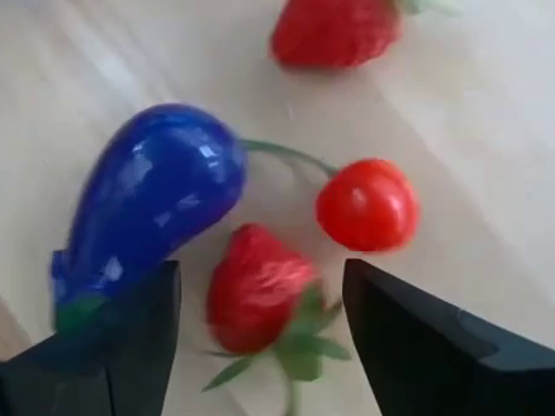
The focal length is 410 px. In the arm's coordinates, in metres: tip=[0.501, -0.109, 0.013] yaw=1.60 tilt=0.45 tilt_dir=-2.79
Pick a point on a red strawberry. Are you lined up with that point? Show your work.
Red strawberry: at (264, 274)
Where the gripper would land: (266, 277)
Offset right in the picture ≈ 0.000 m
Offset up in the picture ≈ 0.001 m
Picture right, in the arm's axes = (cos(yaw), sin(yaw)) = (cos(1.60), sin(1.60)) = (-0.029, 1.000)
Picture up, in the arm's axes = (-sin(yaw), cos(yaw)) = (-1.000, -0.029)
Move = offset right · picture right + offset up · picture up = 0.000 · (-0.029, 1.000) + 0.001 · (-1.000, -0.029) = (-0.001, 0.000) m
Target = tip + move = (0.501, -0.109) + (-0.001, 0.000) = (0.500, -0.109) m
Length of the move = √((-0.001)² + 0.000²) = 0.001 m
Lined up (within 0.02 m)? 0.001 < 0.02, so yes
